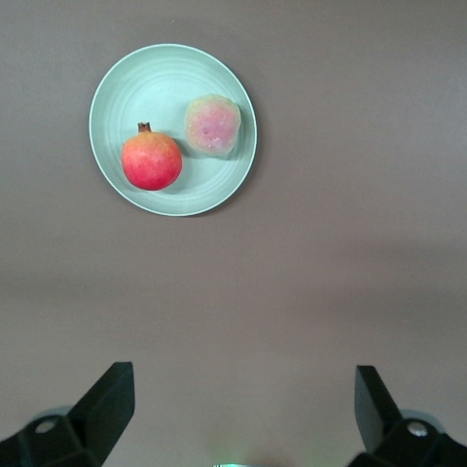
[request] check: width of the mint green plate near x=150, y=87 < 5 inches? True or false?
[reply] false
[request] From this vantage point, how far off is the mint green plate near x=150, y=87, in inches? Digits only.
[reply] 20.3
